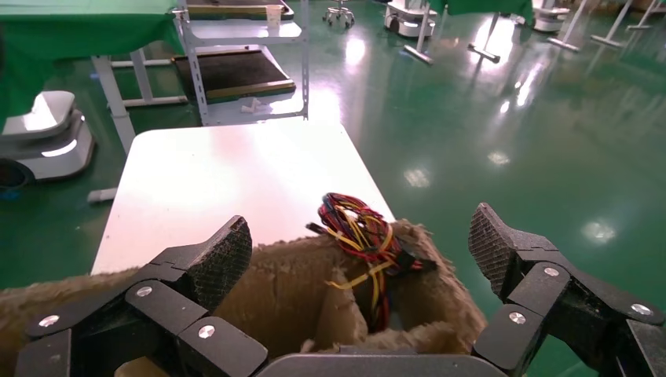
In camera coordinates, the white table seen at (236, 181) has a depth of 799 millimetres.
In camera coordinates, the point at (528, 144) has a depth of 2298 millimetres.
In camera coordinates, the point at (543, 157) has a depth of 2195 millimetres.
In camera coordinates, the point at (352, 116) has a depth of 2501 millimetres.
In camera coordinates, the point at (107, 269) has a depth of 600 millimetres.
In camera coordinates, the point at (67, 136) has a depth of 1568 millimetres.
